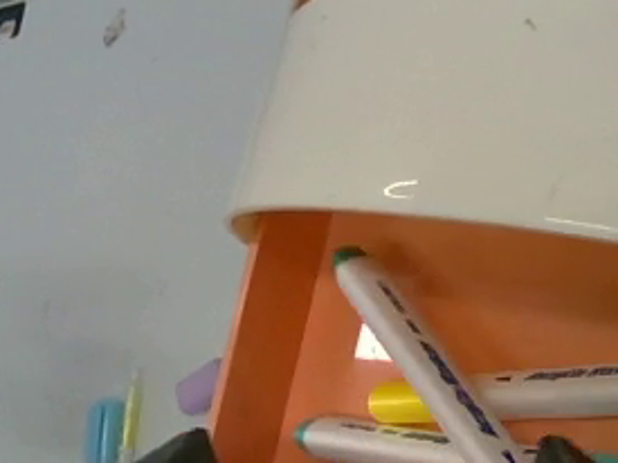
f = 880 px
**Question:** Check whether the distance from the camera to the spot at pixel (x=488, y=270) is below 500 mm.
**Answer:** yes

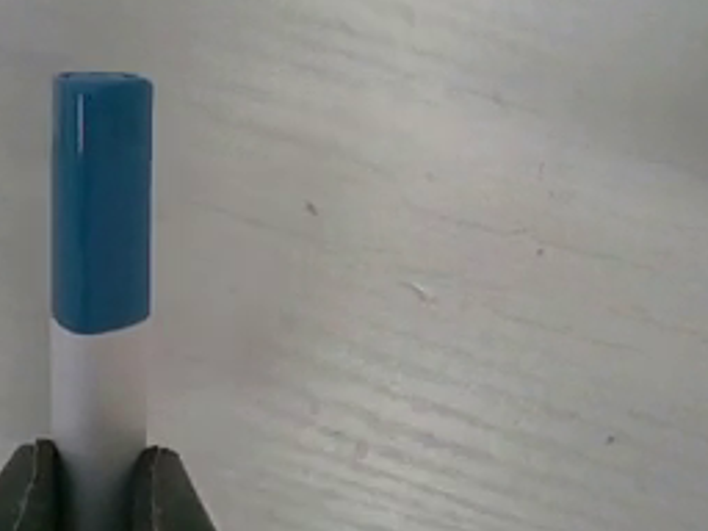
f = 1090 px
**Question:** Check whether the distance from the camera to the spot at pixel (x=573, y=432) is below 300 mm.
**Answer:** yes

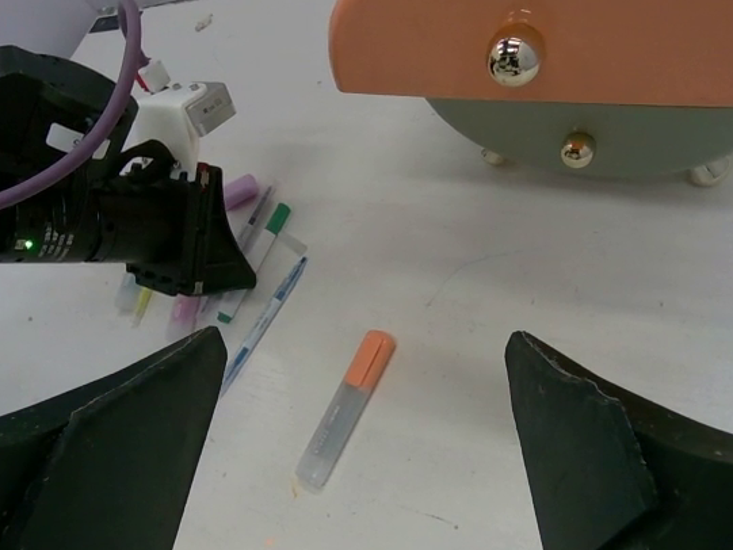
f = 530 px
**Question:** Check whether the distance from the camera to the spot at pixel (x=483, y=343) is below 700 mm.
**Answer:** yes

